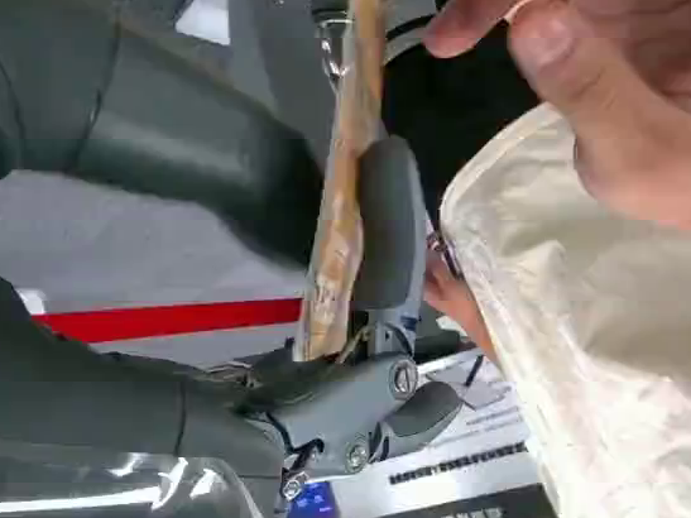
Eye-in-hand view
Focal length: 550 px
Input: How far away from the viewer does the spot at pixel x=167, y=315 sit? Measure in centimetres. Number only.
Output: 91.2
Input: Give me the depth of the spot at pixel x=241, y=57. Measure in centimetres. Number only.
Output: 132.0
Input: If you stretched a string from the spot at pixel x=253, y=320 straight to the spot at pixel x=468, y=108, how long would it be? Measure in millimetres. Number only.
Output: 554
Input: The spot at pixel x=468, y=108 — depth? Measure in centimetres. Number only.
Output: 68.4
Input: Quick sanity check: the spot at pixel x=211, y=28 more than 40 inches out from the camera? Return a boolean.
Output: True
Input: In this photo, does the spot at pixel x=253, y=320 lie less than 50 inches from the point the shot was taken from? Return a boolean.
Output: True
